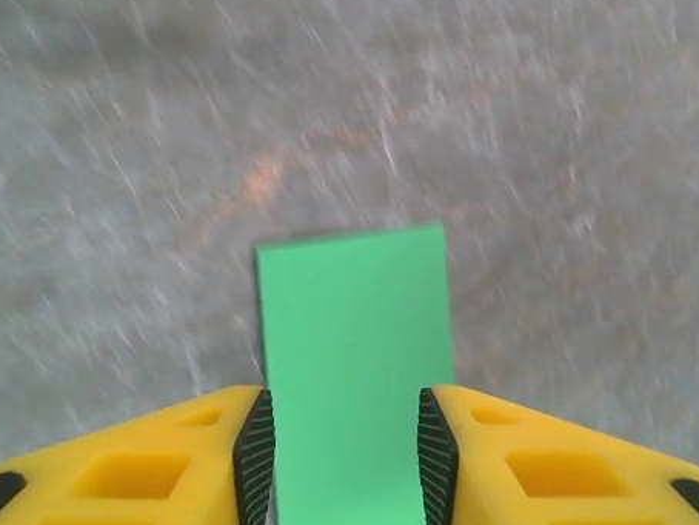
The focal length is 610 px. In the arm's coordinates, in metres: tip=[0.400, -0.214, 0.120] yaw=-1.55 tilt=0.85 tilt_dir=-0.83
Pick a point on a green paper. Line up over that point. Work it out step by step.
Green paper: pixel (356, 317)
Where the gripper would land: (109, 330)
Offset right in the picture ≈ 0.094 m
Offset up in the picture ≈ -0.005 m (measured in the arm's xy plane; from this camera angle, the point appears above the landing spot)
Picture right, in the arm's axes = (cos(yaw), sin(yaw)) = (cos(-1.55), sin(-1.55)) = (0.021, -1.000)
Picture up, in the arm's axes = (-sin(yaw), cos(yaw)) = (1.000, 0.021)
Move = offset right * picture right + offset up * picture up = 0.094 * (0.021, -1.000) + (-0.005) * (1.000, 0.021) = (-0.003, -0.094) m
Target = tip + move = (0.400, -0.214) + (-0.003, -0.094) = (0.397, -0.308) m
Distance to move = sqrt((-0.003)^2 + (-0.094)^2) = 0.094 m
Already lined up (within 0.02 m)? 0.094 >= 0.02, so no
